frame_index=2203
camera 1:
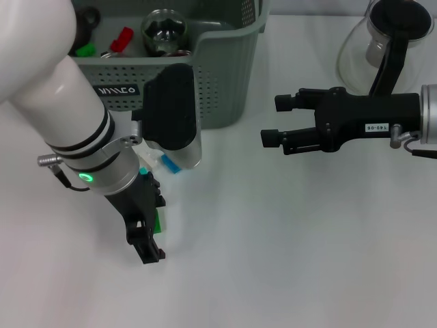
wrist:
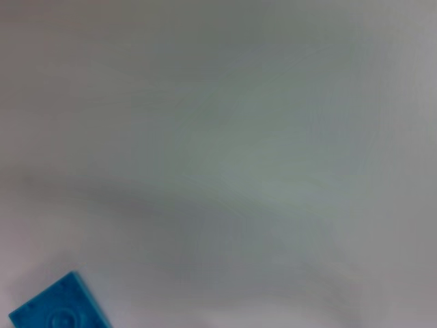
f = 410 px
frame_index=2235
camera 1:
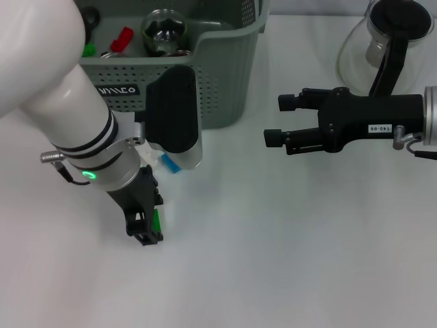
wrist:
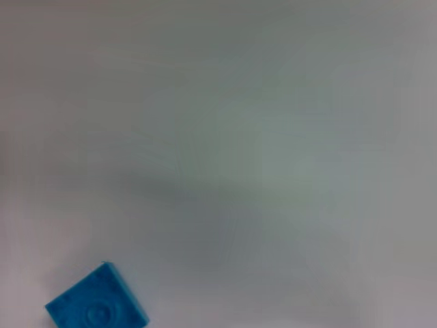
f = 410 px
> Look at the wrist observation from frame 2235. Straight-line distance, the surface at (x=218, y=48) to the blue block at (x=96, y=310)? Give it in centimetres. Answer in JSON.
{"value_cm": 13.7}
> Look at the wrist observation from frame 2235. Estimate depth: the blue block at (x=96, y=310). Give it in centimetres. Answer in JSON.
{"value_cm": 17.9}
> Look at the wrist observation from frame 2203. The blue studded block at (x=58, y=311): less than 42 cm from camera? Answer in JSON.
{"value": true}
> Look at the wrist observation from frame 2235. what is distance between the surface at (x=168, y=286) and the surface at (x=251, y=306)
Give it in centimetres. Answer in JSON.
{"value_cm": 3.9}
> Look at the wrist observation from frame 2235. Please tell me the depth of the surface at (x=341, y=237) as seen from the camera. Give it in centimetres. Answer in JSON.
{"value_cm": 19.5}
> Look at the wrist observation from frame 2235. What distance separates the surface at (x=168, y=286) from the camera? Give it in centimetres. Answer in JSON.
{"value_cm": 19.1}
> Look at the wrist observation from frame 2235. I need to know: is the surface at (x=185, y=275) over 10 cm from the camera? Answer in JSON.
{"value": true}
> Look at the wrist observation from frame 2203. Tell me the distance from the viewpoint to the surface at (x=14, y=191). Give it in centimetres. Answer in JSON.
{"value_cm": 20.2}
